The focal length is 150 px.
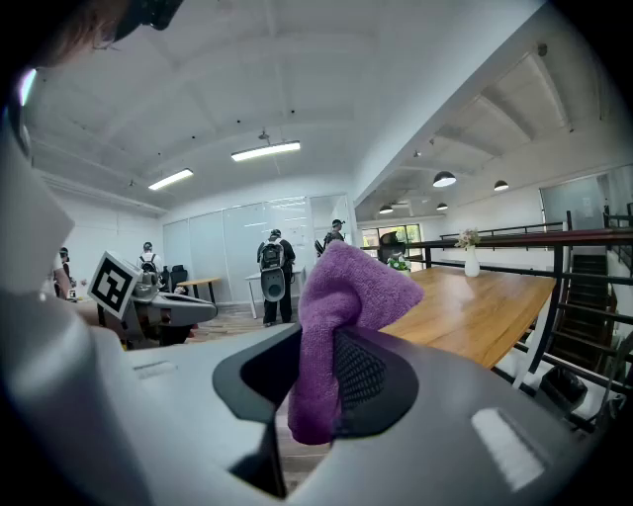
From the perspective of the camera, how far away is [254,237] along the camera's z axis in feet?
11.11

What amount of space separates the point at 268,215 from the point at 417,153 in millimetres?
3717

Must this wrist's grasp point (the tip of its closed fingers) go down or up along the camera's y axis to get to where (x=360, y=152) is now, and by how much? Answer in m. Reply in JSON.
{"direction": "up", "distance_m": 2.078}

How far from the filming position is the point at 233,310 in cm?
289.2

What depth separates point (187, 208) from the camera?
3266 millimetres

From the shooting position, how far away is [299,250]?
3.44m

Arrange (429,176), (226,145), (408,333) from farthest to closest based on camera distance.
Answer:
(429,176), (226,145), (408,333)

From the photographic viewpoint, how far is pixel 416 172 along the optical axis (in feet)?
14.47

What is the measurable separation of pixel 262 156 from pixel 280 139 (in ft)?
2.58

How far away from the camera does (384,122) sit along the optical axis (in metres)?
1.62

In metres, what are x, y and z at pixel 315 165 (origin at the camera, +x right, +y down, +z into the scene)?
(-0.113, -2.127, 3.446)

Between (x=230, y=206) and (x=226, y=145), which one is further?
(x=230, y=206)

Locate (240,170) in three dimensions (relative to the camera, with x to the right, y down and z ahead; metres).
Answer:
(-2.034, -2.059, 3.319)

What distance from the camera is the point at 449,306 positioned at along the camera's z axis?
1.587 feet

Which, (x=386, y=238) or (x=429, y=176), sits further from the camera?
(x=429, y=176)

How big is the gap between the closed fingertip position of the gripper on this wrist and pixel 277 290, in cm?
188.0

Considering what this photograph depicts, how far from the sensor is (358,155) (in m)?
2.85

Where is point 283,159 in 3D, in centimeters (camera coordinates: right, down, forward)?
(-90.0, -225.5, 332.1)

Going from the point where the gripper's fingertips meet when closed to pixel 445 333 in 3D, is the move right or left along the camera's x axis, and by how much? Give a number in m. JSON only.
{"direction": "right", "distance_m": 0.404}

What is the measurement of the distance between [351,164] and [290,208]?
6.211 feet

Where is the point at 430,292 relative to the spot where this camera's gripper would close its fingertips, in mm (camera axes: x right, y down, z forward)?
(611, 176, 576)

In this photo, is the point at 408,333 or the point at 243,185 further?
the point at 243,185

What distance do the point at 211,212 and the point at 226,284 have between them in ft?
6.23

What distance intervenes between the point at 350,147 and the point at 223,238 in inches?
150.98

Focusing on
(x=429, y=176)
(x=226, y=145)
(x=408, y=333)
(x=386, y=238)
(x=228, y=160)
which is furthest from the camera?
(x=429, y=176)

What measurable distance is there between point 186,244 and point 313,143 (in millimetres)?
4181

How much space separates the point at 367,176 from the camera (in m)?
2.62
